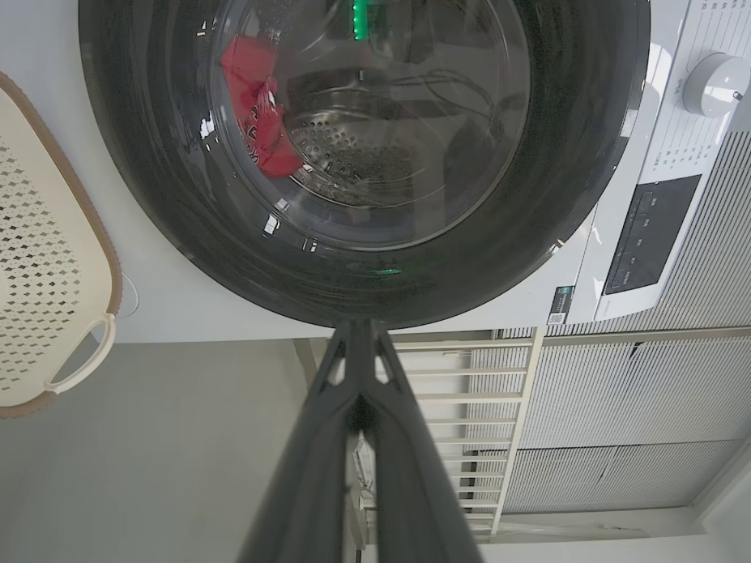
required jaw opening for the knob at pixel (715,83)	5.4 cm
